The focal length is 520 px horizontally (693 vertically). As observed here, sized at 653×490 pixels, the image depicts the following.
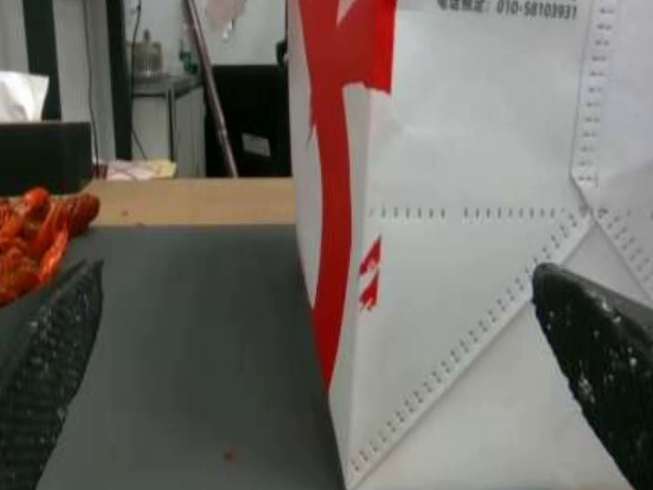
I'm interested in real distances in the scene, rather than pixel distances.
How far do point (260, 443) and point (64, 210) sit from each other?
377mm

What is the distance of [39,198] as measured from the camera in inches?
20.05

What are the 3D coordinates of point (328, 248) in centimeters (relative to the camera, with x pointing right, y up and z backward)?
(0.0, -0.1, -25.6)

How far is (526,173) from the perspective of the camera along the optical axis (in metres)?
0.20

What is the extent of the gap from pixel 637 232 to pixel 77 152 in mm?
724

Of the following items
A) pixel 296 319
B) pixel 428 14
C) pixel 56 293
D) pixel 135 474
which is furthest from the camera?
pixel 296 319

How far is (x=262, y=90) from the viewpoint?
266.4cm

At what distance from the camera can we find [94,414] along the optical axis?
0.27 meters

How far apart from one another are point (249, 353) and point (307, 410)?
0.217 feet

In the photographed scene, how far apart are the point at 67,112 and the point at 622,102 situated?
114.4cm

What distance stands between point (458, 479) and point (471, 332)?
51 mm

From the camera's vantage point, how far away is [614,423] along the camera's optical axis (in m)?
0.10

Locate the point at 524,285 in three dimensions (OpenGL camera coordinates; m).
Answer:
(0.078, -0.012, -0.212)

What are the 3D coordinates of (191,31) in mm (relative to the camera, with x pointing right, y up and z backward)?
(-688, 819, -2587)

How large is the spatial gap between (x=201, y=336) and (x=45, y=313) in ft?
0.87

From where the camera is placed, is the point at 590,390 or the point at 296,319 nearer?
the point at 590,390

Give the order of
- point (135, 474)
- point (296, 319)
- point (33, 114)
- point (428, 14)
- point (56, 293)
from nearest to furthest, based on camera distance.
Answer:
1. point (56, 293)
2. point (428, 14)
3. point (135, 474)
4. point (296, 319)
5. point (33, 114)

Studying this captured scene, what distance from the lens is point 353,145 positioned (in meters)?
0.21

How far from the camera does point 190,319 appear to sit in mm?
373

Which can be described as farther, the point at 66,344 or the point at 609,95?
the point at 609,95

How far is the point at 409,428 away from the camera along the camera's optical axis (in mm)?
218

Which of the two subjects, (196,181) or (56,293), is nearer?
(56,293)

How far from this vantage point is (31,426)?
84mm
